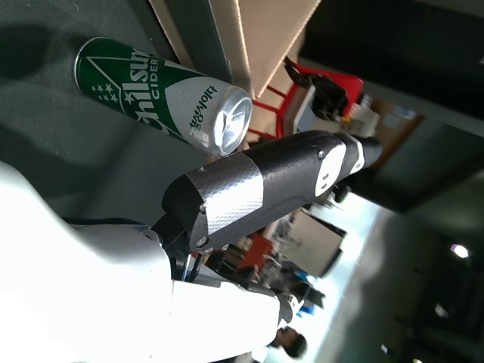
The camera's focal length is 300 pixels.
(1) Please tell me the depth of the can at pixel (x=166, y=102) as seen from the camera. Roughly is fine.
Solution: 20 cm, roughly.
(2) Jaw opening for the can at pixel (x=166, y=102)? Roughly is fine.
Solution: Maybe 5 cm.
